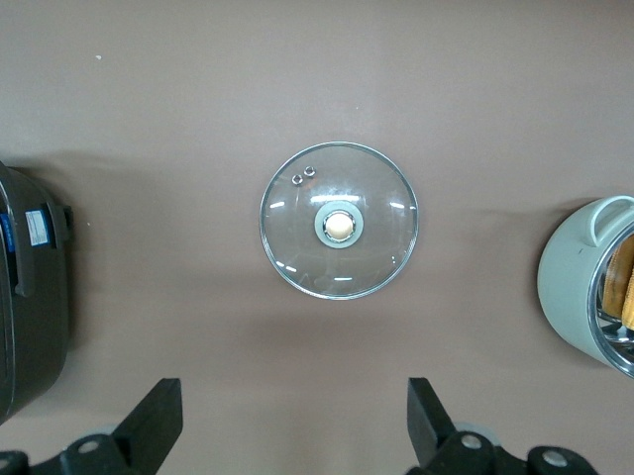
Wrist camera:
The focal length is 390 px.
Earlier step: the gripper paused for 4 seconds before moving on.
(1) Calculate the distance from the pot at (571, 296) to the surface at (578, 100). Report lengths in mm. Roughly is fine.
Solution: 293
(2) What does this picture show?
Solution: It shows a round glass lid lying on a plain surface between a dark container and a pale green pot, with two black gripper fingers at the bottom edge.
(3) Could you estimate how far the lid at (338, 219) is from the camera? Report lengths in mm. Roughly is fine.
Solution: 572
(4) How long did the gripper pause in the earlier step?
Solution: It paused for 4 seconds.
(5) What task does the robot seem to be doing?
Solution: Probably picking up the glass lid.
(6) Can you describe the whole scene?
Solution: A clear glass lid with a pale knob lies in the middle of a plain greyish-beige surface. A dark container with a blue and white label is partly visible on the left, and a pale green pot with something yellowish-brown inside is partly visible on the right. Two black gripper fingers reach in from the bottom.
